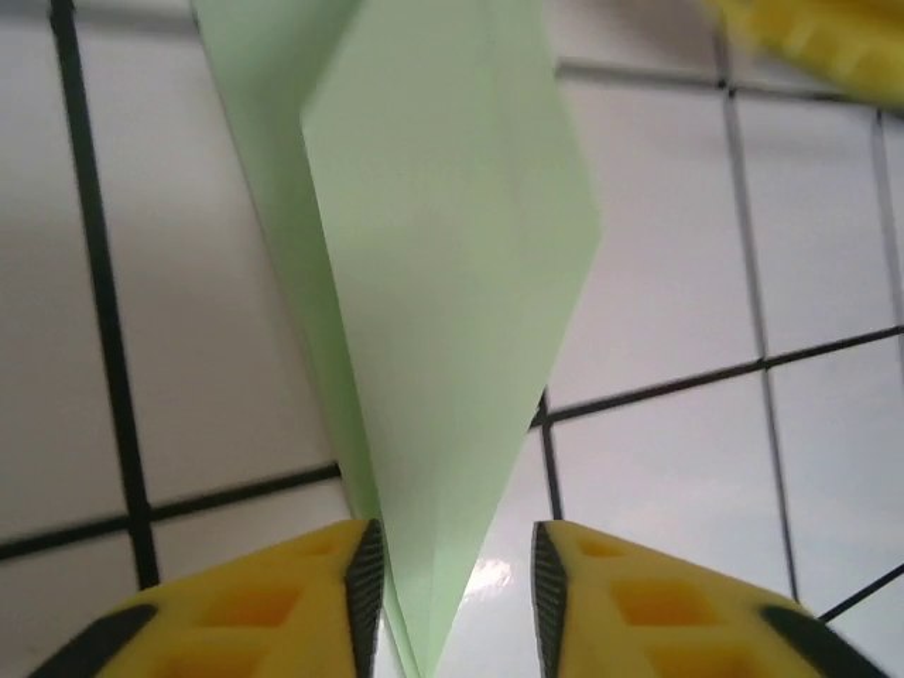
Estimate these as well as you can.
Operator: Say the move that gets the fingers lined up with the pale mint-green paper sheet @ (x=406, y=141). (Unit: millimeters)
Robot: left: 13 millimeters and up: 55 millimeters
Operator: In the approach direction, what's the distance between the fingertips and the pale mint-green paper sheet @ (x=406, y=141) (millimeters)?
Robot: roughly 79 millimeters
